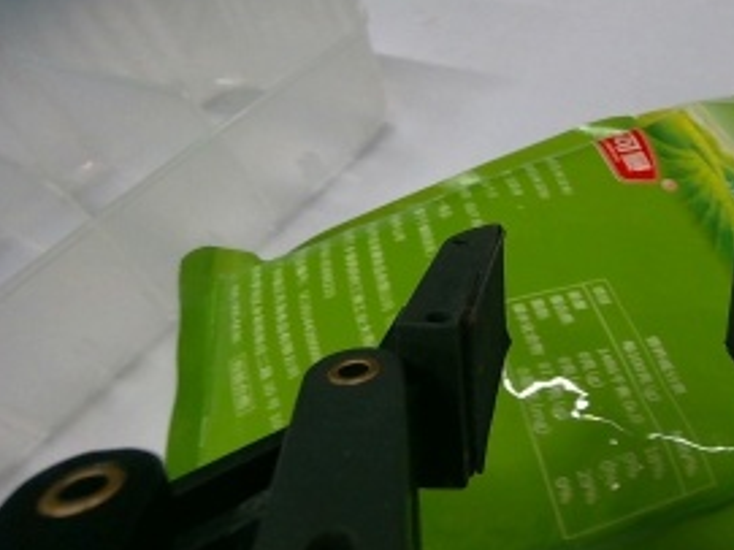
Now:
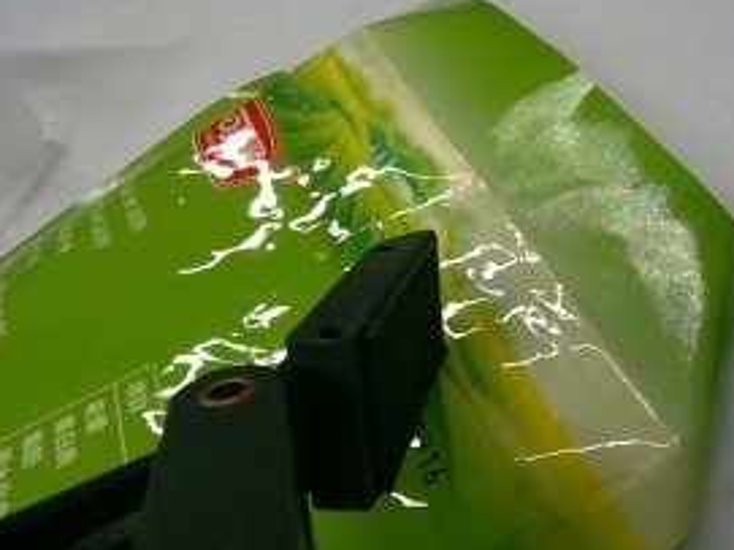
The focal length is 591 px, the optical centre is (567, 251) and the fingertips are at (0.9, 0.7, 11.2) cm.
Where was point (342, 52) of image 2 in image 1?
[691, 115]
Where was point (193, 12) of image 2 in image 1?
[494, 53]
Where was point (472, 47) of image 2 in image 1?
out of view
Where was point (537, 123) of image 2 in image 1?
out of view
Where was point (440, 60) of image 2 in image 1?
out of view
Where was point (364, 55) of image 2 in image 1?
[706, 121]
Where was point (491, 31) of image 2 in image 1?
out of view
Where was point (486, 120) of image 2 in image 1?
out of view
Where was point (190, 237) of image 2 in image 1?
[609, 207]
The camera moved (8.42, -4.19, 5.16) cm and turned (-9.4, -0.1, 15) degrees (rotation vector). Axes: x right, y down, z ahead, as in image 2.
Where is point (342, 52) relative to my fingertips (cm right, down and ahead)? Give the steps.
In image 1: (691, 115)
Lens distortion: small
Without the rotation = (691, 115) rotated by (9.4, 0.1, -15) degrees = (644, -21)
Shift in x = 644 - 342 = 302 px
Pixels from centre = 644 - 567 = 77 px
Depth = (focal length · move right - pixels from centre · move ahead) / shift = (591 · 8.42 - 77 · 5.16) / 302 = (4976.22 - 397.32) / 302 = 4578.9 / 302 = 15.2 cm
Right of the camera = (x - centre x) · depth / focal length = (342 - 567) · 15.2 / 591 = -5.8 cm
Down from the camera = (y - centre y) · depth / focal length = (52 - 251) · 15.2 / 591 = -5.1 cm
From the fingertips = (right, down, depth) - fingertips = (-5.8, -5.1, 15.2) - (0.9, 0.7, 11.2) = (-6.7, -5.8, 4.0) cm
Would the fingertips close on that exact spot? no
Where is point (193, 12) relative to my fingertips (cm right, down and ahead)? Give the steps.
In image 1: (494, 53)
Lens distortion: small
Without the rotation = (494, 53) rotated by (9.4, 0.1, -15) degrees = (425, -33)
Shift in x = 425 - 193 = 232 px
Pixels from centre = 425 - 567 = -142 px
Depth = (focal length · move right - pixels from centre · move ahead) / shift = (591 · 8.42 - (-142) · 5.16) / 232 = (4976.22 - (-732.72)) / 232 = 5708.94 / 232 = 24.6 cm
Right of the camera ≈ -15.8 cm
Down from the camera ≈ -10.1 cm
From the fingertips = (right, down, depth) - fingertips = (-15.8, -10.1, 24.6) - (0.9, 0.7, 11.2) = (-16.7, -10.8, 13.4) cm
Would the fingertips close on that exact spot? no
